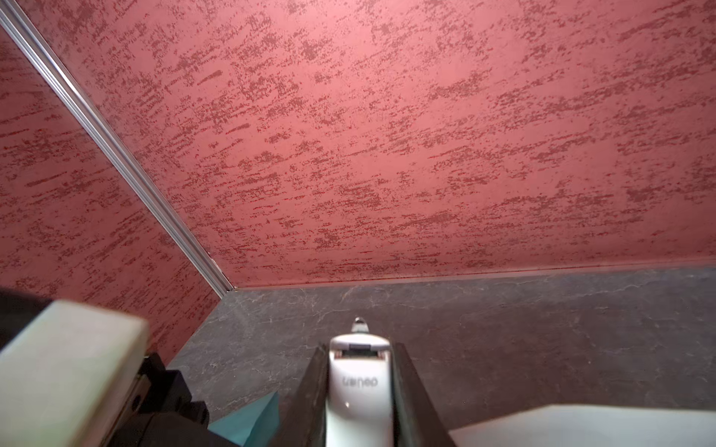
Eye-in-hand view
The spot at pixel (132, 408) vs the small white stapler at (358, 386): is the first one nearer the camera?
no

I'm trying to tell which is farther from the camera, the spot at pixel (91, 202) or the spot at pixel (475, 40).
the spot at pixel (91, 202)

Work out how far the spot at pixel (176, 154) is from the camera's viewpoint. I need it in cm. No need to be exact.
57 cm

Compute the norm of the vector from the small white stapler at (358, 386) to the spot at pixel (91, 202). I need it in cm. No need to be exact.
76 cm

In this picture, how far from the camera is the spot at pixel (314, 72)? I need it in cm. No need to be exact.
38 cm

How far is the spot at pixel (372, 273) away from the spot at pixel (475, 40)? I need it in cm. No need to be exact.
44 cm

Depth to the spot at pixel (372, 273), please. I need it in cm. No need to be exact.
59 cm

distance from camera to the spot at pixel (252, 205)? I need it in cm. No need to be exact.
59 cm

